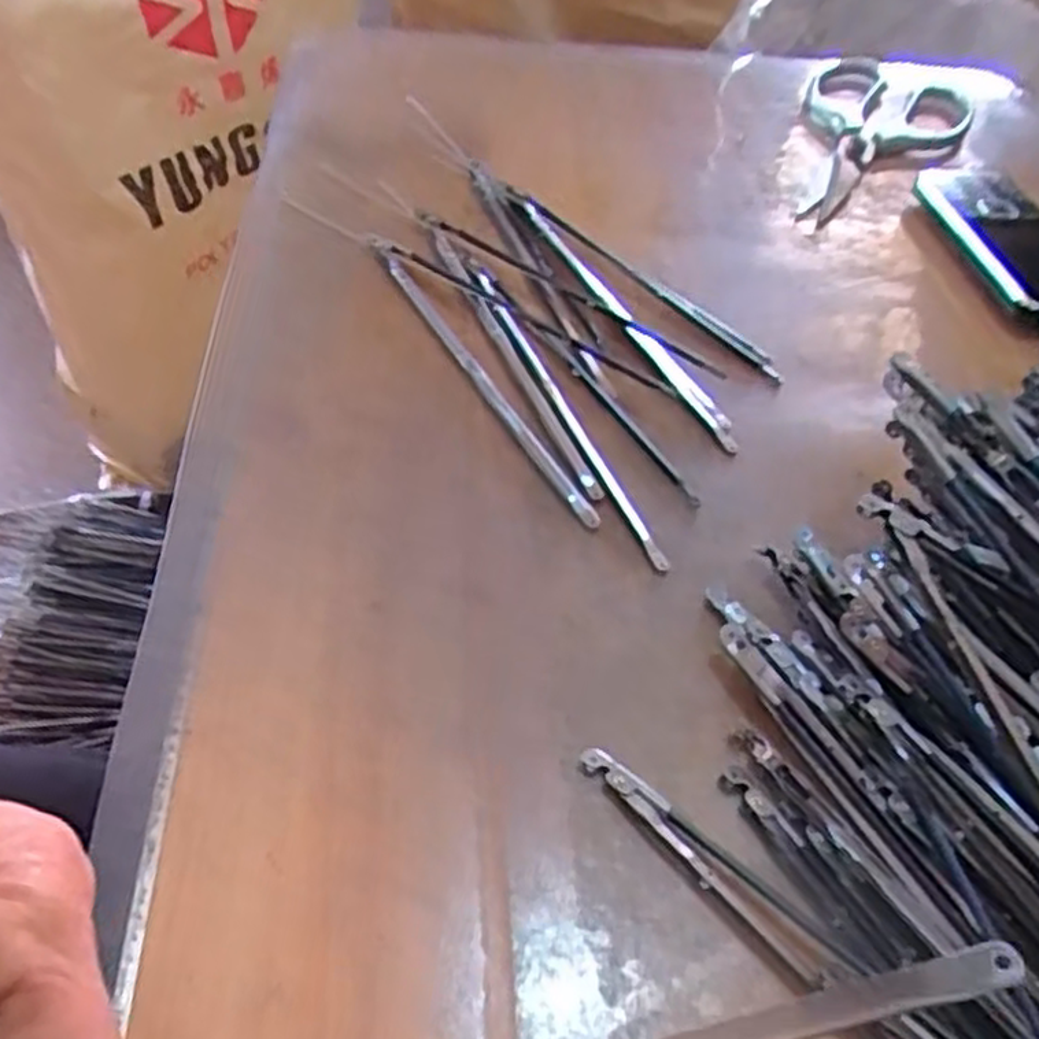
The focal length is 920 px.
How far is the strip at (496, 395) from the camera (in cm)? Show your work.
Edges: (378, 249), (597, 528)
True size ≈ 14.2 cm
Size in the image = √((597 − 378)² + (528 − 249)²) = 355 px
Distance = focal length × true size ÷ size in the image = 920 × 14.2 ÷ 355 = 36.8 cm
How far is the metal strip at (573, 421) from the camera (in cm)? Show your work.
Edges: (471, 262), (663, 575)
True size ≈ 14.3 cm
Size in the image = √((663 − 471)² + (575 − 262)²) = 367 px
Distance = focal length × true size ÷ size in the image = 920 × 14.3 ÷ 367 = 35.8 cm
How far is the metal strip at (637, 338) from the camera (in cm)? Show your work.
Edges: (521, 198), (737, 447)
True size ≈ 14.2 cm
Size in the image = √((737 − 521)² + (447 − 198)²) = 330 px
Distance = focal length × true size ÷ size in the image = 920 × 14.2 ÷ 330 = 39.6 cm
